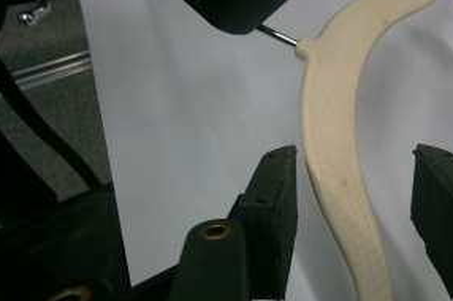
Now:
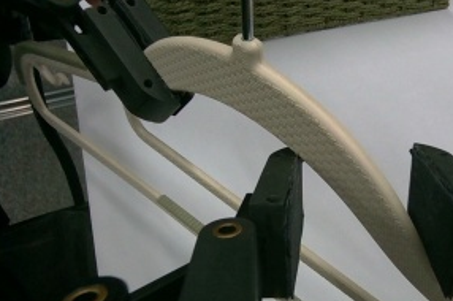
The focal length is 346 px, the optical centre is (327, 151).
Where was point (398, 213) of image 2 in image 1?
moved
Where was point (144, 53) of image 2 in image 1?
moved
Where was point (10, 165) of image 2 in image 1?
[65, 127]
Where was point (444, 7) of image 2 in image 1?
out of view
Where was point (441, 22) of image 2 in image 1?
out of view
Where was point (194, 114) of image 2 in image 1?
[261, 56]
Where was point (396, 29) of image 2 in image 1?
out of view
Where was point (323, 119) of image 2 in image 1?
moved
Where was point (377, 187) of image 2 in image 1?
moved
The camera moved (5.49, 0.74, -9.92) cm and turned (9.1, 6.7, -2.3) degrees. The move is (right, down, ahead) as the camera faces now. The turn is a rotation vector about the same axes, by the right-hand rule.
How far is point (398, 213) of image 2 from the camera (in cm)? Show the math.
Same point in image 1: it moved, so can't triangulate
Depth by eye: about 9.9 cm
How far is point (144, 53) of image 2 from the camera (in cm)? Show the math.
Same point in image 1: it moved, so can't triangulate
Depth by eye: about 11.7 cm
